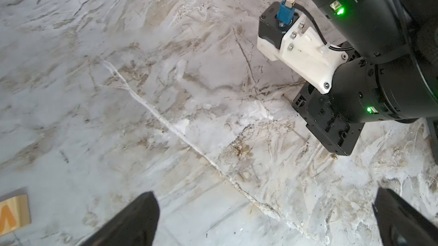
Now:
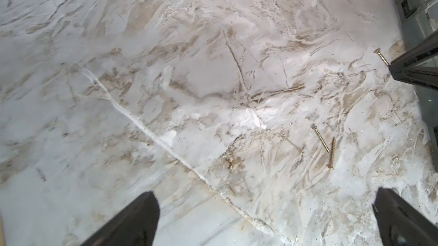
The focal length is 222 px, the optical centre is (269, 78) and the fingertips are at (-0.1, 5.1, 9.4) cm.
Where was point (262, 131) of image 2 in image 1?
[269, 122]
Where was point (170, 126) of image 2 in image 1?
[183, 115]
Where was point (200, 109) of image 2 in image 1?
[211, 100]
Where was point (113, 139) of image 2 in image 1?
[130, 126]
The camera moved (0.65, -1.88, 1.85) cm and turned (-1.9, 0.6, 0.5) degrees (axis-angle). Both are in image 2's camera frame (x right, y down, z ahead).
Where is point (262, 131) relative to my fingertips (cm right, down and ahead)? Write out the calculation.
Match in image 1: (269, 122)
Lens distortion: small
Corrected for the turn = (269, 122) rotated by (1.9, -0.6, -0.5) degrees = (267, 114)
Disparity in y = 114 - 131 = -17 px
Pixels from centre = 114 - 78 = 36 px
Depth = (focal length * move down - pixels from centre * move ahead) / disparity = (222 * (-1.88) - 36 * 1.85) / (-17) = (-417.36 - 66.6) / (-17) = -483.96 / (-17) = 28.5 cm
Right of the camera: about -0.9 cm
Down from the camera: about 6.4 cm
From the fingertips = (right, down, depth) - fingertips = (-0.9, 6.4, 28.5) - (-0.1, 5.1, 9.4) = (-0.8, 1.3, 19.1) cm
Between the fingers? no
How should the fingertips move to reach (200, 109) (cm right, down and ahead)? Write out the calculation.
Match in image 1: (211, 100)
Lens distortion: small
Corrected for the turn = (211, 100) rotated by (1.9, -0.6, -0.5) degrees = (209, 93)
Disparity in y = 93 - 109 = -16 px
Pixels from centre = 93 - 78 = 15 px
Depth = (focal length * move down - pixels from centre * move ahead) / disparity = (222 * (-1.88) - 15 * 1.85) / (-16) = (-417.36 - 27.75) / (-16) = -445.11 / (-16) = 27.8 cm
Right of the camera: about -8.6 cm
Down from the camera: about 3.6 cm
From the fingertips = (right, down, depth) - fingertips = (-8.6, 3.6, 27.8) - (-0.1, 5.1, 9.4) = (-8.5, -1.5, 18.4) cm
Between the fingers? no
